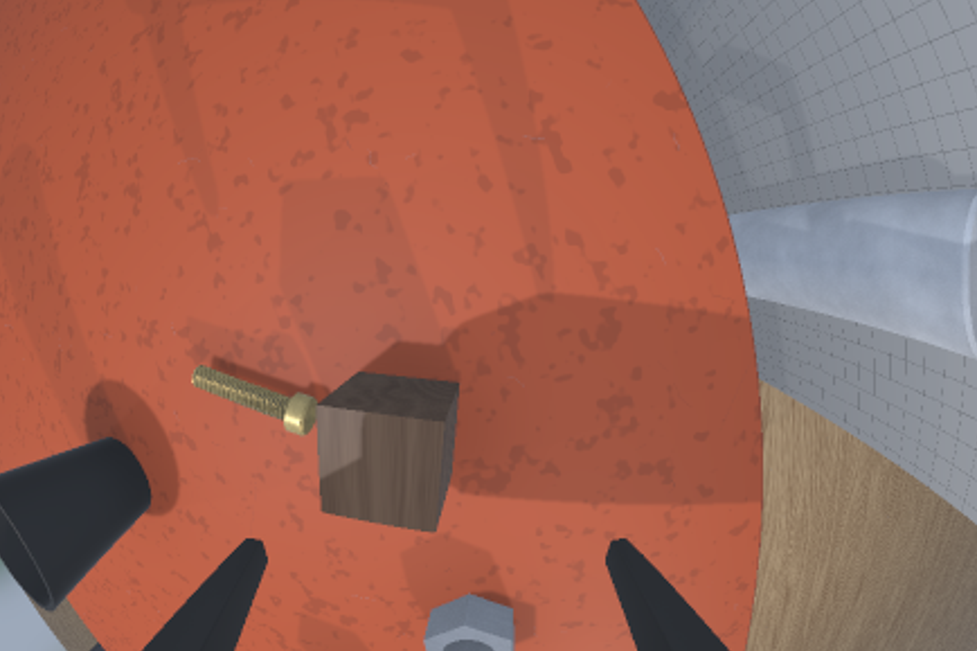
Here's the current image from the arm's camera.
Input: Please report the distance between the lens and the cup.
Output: 13.2 cm.
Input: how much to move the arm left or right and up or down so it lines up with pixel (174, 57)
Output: 12.2 cm to the left, 18.0 cm up.
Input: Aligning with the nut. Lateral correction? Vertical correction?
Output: 1.5 cm to the right, 6.4 cm down.
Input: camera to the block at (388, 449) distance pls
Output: 12.0 cm.
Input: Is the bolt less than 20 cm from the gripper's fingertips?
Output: Yes.
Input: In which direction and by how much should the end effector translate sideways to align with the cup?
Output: 16.7 cm to the left.
